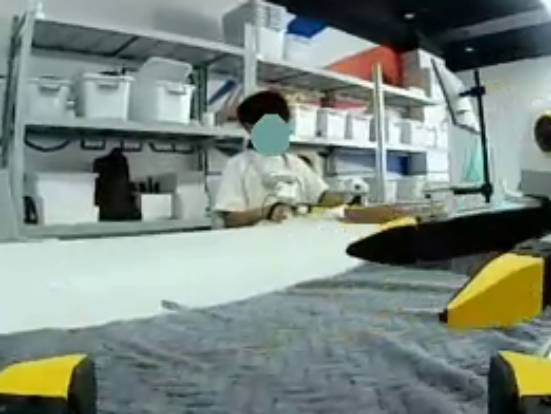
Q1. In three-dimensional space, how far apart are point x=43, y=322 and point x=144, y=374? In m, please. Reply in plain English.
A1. approx 0.18 meters

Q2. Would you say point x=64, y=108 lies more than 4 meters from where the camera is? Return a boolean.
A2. false

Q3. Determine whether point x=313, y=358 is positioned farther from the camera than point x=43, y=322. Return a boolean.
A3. false

